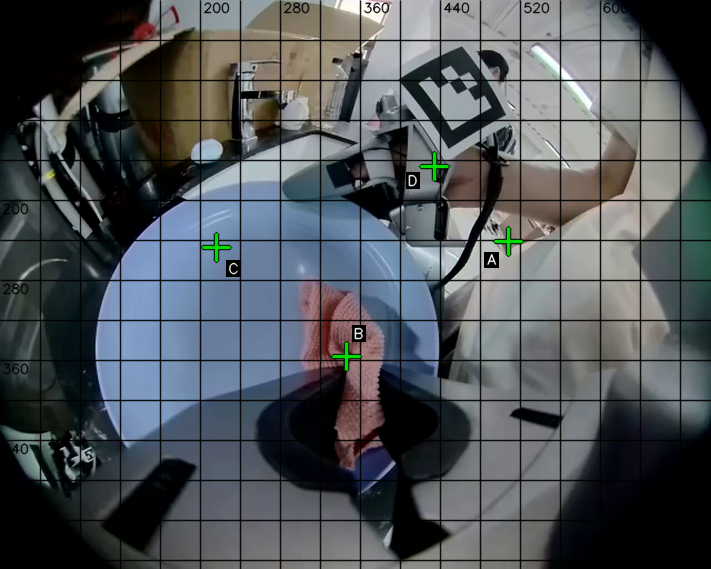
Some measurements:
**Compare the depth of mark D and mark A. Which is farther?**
My answer is mark A.

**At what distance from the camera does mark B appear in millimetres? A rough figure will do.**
88 millimeters from the camera.

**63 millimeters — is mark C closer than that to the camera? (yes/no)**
no

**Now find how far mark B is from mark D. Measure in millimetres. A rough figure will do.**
I'd say 126 millimeters.

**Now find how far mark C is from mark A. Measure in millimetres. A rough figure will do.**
About 3515 millimeters.

